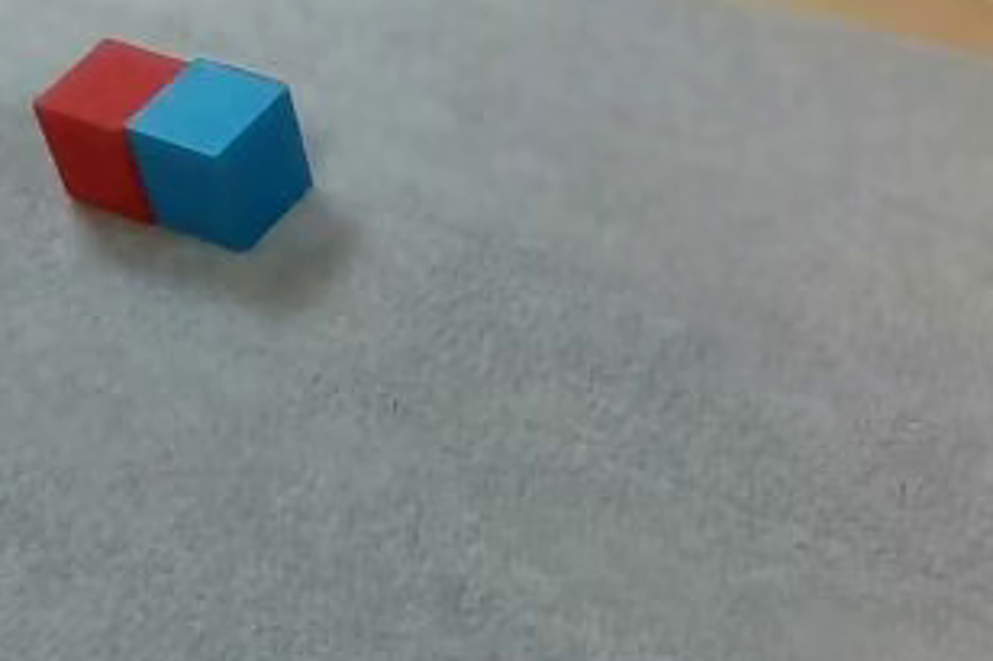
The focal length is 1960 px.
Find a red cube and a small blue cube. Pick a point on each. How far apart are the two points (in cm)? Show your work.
Red cube: pixel (91, 104), depth ≈ 63.4 cm
Small blue cube: pixel (220, 153), depth ≈ 60.8 cm
Gap in the image plane ≈ 4.9 cm
Depth gap = 63.4 − 60.8 = 2.6 cm
Straight-line distance = √(gap in the image plane² + depth gap²) = √(4.9² + 2.6²) = 5.5 cm
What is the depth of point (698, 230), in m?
0.610
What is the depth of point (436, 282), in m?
0.615
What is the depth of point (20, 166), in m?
0.689
